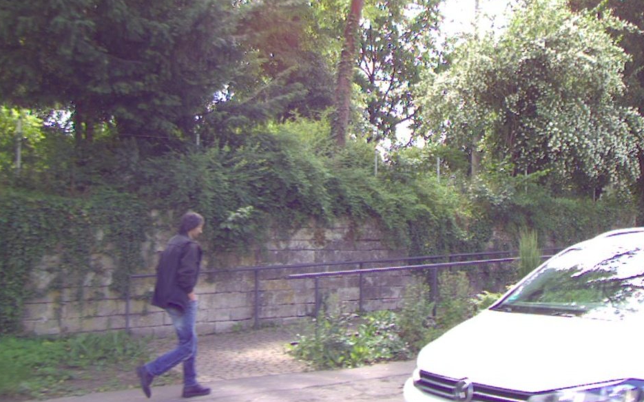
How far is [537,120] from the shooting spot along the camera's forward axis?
1446 cm

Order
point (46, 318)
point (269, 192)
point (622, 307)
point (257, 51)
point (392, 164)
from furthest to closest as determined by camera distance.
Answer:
point (392, 164), point (257, 51), point (269, 192), point (46, 318), point (622, 307)

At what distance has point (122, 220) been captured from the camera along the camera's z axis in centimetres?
892

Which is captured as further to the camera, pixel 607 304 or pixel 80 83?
pixel 80 83

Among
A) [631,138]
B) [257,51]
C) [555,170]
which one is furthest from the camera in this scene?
[631,138]

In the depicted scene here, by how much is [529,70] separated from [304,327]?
928 centimetres

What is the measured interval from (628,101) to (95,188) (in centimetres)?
1171

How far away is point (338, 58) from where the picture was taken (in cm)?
1219

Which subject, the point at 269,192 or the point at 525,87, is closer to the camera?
the point at 269,192

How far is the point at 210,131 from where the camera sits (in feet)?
33.4

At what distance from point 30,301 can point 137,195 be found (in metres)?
1.86

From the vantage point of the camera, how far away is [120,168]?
9413 mm

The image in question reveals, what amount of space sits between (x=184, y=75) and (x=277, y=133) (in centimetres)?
176

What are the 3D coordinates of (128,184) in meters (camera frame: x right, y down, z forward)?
(-2.62, -0.22, 9.13)

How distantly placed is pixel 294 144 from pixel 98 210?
3.22m

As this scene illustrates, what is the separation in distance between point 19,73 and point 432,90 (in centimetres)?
867

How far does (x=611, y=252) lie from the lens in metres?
5.70

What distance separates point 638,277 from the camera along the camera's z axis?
535 centimetres

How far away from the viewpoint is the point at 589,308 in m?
4.01

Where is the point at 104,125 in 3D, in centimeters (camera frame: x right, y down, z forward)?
(-365, -121, 1130)

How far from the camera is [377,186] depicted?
11565 mm

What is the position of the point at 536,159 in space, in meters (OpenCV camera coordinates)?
(4.92, -0.92, 15.73)
